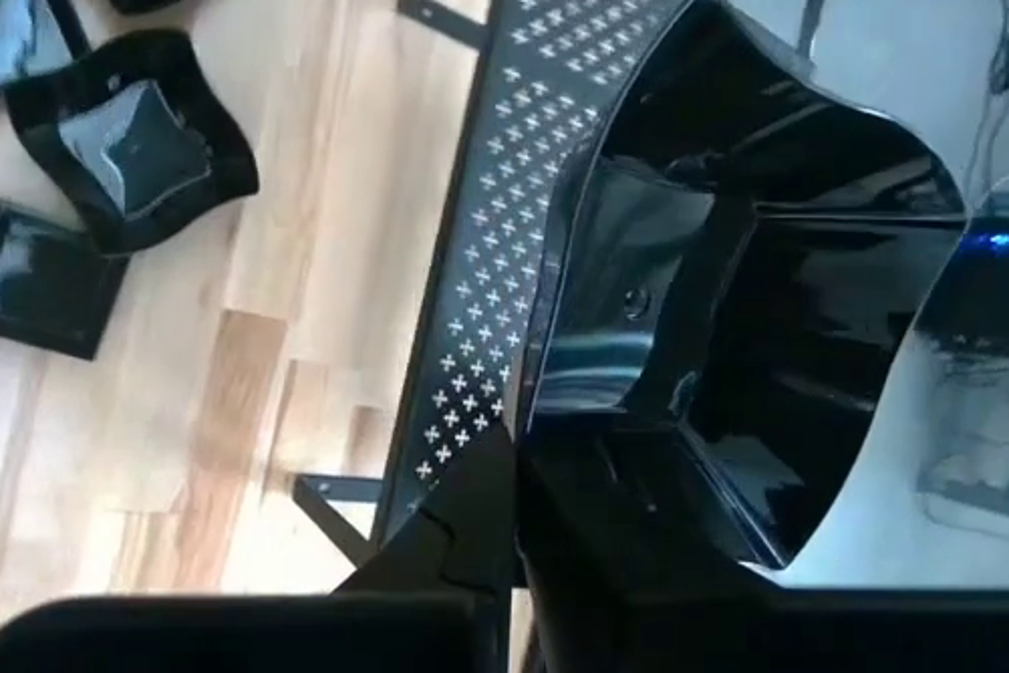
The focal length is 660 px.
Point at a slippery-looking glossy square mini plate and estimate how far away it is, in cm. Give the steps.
Position in the image: (37, 291)
Endpoints: (19, 341), (61, 228)
Size in pixels = √((61 - 19)² + (341 - 228)²) = 121 px
Real size ≈ 5.7 cm
Depth = focal length · real size / size in pixels = 660 · 5.7 / 121 = 31.1 cm
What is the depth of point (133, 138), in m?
0.312
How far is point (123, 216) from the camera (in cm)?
31.6
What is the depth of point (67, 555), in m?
0.340
